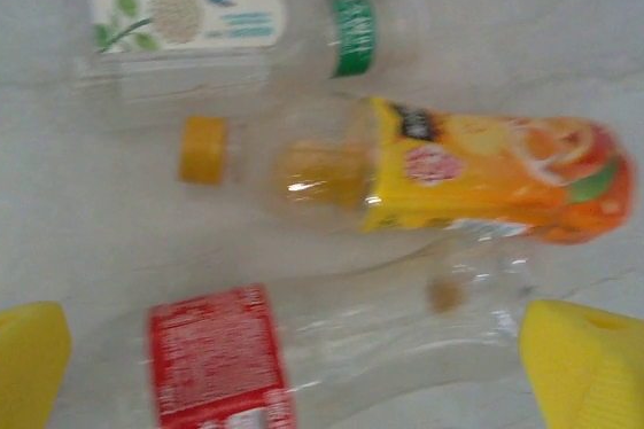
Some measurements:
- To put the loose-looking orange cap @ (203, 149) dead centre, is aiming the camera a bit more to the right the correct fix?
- no
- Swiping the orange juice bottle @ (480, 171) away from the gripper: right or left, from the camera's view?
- right
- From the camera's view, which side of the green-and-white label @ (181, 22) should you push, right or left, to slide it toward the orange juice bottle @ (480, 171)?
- left
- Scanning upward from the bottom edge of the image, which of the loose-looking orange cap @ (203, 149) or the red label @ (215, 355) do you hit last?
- the loose-looking orange cap
